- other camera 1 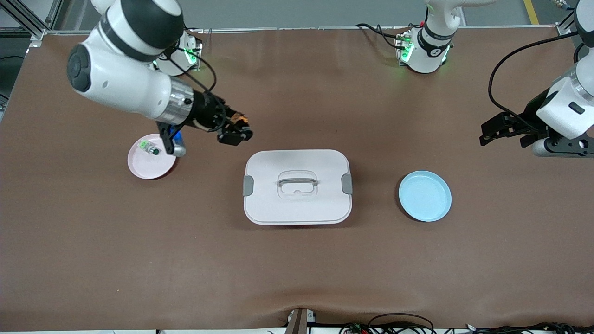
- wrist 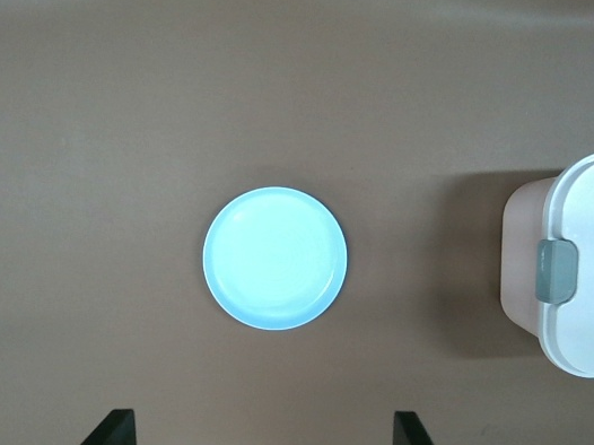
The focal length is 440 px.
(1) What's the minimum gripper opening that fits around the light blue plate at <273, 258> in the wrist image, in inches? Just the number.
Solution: 7.4
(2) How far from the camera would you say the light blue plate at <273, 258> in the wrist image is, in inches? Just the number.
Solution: 22.5
